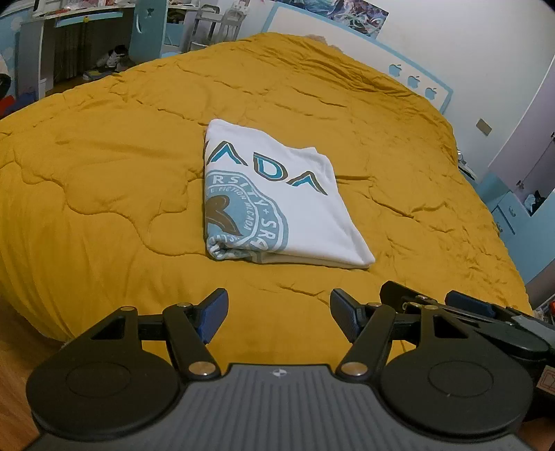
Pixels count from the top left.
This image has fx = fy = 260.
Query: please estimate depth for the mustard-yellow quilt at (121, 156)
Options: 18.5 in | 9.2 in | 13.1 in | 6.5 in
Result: 13.1 in
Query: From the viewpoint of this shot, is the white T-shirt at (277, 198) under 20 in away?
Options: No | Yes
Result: Yes
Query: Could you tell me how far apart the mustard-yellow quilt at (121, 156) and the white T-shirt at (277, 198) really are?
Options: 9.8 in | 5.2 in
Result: 9.8 in
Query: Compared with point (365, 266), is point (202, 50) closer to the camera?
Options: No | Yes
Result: No
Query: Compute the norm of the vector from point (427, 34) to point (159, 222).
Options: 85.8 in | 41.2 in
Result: 85.8 in
